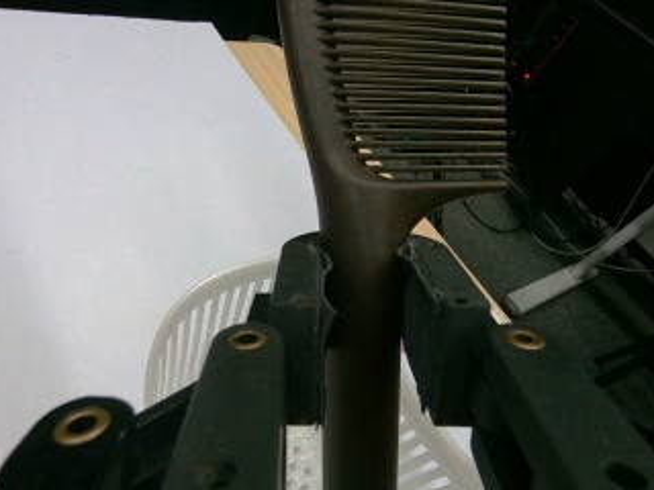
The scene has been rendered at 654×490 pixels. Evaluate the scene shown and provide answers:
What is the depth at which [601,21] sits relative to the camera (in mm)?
797

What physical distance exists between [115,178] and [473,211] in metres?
1.441

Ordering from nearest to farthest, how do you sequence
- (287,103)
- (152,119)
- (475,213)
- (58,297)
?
(58,297) → (152,119) → (287,103) → (475,213)

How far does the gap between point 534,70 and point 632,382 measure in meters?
1.030

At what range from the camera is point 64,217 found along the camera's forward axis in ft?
0.880

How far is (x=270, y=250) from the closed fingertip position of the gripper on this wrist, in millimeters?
202

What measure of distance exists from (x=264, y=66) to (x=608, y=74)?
1157 millimetres

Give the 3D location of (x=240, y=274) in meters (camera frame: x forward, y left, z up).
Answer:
(0.178, 0.035, -0.012)

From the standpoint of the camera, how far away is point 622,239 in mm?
1303

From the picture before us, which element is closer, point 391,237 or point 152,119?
point 391,237

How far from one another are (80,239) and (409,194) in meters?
0.243

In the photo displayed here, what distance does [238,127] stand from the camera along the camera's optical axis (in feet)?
1.249

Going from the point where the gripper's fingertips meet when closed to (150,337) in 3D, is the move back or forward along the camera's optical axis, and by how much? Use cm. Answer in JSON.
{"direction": "forward", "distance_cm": 12.8}

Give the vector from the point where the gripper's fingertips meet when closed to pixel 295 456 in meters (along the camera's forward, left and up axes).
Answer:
(0.109, 0.024, -0.100)

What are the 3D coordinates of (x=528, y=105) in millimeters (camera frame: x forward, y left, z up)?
(1537, -697, 486)

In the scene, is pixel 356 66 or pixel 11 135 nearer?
pixel 356 66

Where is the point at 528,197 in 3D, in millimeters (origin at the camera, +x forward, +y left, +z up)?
(1602, -725, 173)

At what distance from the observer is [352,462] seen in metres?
0.088

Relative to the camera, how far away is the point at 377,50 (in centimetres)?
7.9

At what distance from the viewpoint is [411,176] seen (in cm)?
8.1

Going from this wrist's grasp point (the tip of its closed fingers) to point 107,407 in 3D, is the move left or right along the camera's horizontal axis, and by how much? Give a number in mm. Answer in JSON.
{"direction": "left", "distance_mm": 38}

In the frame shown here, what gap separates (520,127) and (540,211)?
312 millimetres

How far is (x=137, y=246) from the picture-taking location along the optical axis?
27.4cm

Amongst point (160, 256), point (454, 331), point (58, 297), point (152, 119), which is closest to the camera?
point (454, 331)

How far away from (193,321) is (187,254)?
0.118 meters

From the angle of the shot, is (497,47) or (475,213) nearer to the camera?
(497,47)

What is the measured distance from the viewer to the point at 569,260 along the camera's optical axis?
1.555 meters
